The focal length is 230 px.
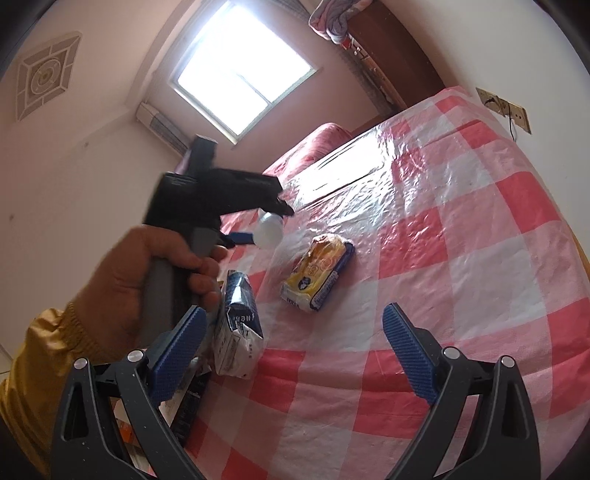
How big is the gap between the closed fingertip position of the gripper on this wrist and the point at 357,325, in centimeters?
5.5

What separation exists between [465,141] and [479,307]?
0.179m

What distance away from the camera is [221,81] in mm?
2156

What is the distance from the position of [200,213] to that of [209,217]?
0.012 m

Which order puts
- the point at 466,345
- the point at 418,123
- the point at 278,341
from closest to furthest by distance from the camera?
the point at 466,345
the point at 278,341
the point at 418,123

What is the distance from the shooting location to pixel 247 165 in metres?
2.877

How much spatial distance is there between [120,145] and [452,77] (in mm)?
3478

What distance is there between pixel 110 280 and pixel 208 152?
164mm

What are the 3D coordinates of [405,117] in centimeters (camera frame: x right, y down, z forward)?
(17.9, -21.0, 30.6)

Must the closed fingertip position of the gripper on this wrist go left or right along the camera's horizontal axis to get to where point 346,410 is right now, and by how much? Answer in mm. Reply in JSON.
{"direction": "right", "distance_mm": 30}

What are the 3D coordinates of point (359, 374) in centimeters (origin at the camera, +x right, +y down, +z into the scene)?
(4.0, 8.5, 12.6)

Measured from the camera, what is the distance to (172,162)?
2.735 m

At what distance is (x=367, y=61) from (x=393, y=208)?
160.8 cm

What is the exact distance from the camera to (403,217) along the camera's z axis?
18.7cm

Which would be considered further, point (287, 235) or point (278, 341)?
point (287, 235)

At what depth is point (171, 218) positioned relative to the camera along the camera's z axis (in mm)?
177

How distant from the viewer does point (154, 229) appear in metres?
0.151

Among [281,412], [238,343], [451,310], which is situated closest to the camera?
[451,310]

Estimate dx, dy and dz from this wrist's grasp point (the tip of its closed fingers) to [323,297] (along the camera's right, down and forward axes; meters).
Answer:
(0.022, 0.010, 0.066)

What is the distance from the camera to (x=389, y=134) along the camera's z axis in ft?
1.000

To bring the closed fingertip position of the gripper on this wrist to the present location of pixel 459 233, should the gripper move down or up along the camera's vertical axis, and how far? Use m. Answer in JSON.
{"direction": "up", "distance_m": 0.044}

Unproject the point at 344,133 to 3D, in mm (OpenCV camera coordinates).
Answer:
(323, -758, 1420)

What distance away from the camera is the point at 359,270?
189 mm

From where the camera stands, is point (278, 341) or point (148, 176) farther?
point (148, 176)

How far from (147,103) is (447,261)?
142.90 inches

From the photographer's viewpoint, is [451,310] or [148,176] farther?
[148,176]

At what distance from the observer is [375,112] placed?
2047 millimetres
